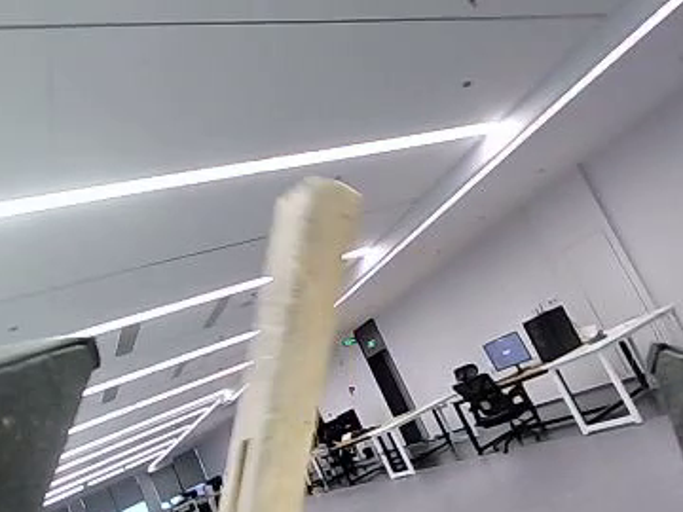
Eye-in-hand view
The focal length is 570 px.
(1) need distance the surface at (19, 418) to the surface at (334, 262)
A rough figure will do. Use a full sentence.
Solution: The vector from the surface at (19, 418) to the surface at (334, 262) has a length of 5 cm.
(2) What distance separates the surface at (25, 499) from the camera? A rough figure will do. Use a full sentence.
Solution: The z-distance from the camera to the surface at (25, 499) is 8 cm.
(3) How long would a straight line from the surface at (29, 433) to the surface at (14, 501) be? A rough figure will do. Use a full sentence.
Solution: The segment joining the surface at (29, 433) and the surface at (14, 501) has a length of 1 cm.
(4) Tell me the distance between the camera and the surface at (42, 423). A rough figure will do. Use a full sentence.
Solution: The depth of the surface at (42, 423) is 8 cm.
